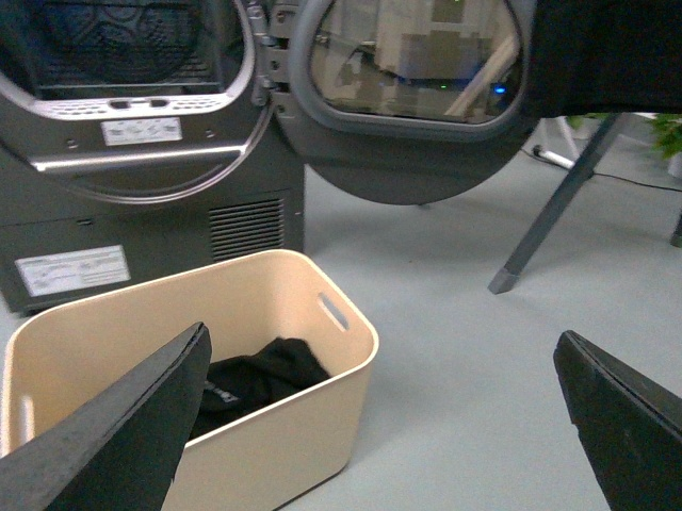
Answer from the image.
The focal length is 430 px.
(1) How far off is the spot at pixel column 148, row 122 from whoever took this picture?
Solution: I'd say 77.1 centimetres.
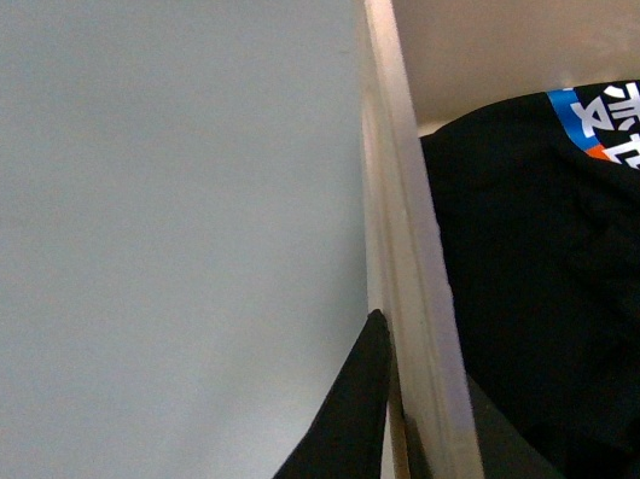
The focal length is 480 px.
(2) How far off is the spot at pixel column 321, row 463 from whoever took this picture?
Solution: I'd say 6.1 centimetres.
